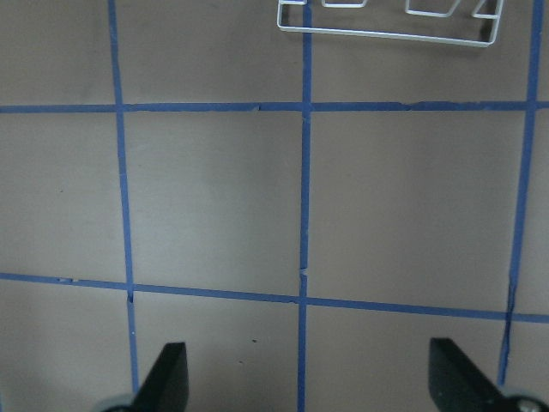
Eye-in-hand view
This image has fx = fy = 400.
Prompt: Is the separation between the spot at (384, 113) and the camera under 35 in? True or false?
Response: true

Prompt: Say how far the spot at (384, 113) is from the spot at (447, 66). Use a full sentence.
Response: The actual distance between the spot at (384, 113) and the spot at (447, 66) is close to 3.2 in.

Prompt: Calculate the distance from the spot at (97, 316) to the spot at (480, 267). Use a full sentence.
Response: A string stretched from the spot at (97, 316) to the spot at (480, 267) would measure 20.1 in.

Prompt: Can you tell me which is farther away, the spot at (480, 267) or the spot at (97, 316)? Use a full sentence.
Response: Of the pair the spot at (480, 267) and the spot at (97, 316), the one farther out is the spot at (97, 316).

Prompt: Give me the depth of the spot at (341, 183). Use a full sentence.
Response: The spot at (341, 183) appears at a camera distance of 18.5 in.

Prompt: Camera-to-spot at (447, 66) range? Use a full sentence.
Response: Relative to the camera, the spot at (447, 66) sits at a depth of 16.9 in.

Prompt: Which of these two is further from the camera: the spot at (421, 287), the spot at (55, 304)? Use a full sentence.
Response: Looking at the spot at (421, 287) and the spot at (55, 304), the one further back is the spot at (55, 304).

